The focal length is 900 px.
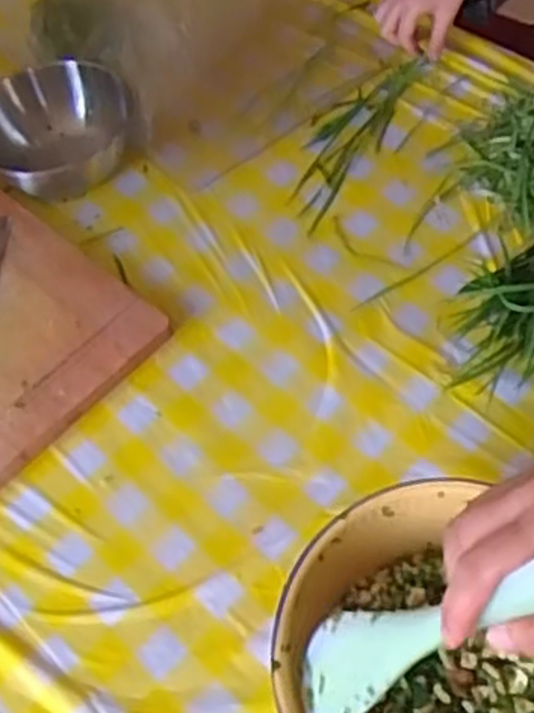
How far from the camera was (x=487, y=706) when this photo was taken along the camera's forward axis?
1.777 ft

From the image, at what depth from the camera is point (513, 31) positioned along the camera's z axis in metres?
1.11

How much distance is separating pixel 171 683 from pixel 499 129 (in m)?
0.58

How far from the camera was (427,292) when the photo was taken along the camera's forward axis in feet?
2.62

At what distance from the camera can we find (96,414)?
2.547ft

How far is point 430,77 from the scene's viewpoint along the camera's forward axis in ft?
3.12

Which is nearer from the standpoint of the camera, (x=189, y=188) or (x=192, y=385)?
(x=192, y=385)

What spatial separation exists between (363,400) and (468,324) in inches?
4.28

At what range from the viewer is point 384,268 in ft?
2.69

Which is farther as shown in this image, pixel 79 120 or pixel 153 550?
pixel 79 120

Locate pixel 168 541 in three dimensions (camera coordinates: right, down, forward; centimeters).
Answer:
(-7.2, 13.8, 70.8)

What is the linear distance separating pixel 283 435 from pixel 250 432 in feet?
0.09

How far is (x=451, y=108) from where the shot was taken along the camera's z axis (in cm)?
92.0

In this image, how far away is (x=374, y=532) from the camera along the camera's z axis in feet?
1.97

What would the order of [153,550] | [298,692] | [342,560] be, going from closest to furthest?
[298,692]
[342,560]
[153,550]

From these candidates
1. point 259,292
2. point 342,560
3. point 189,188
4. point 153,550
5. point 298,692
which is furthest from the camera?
point 189,188

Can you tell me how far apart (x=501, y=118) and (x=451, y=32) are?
0.15 meters

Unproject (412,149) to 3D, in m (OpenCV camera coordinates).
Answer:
(0.149, -0.212, 0.900)

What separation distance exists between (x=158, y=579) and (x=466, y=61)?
62.6 cm

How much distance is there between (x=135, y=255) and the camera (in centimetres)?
86.4

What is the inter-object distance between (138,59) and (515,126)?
41.8 centimetres

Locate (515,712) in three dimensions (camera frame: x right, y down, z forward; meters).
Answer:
(0.146, 0.207, 0.538)
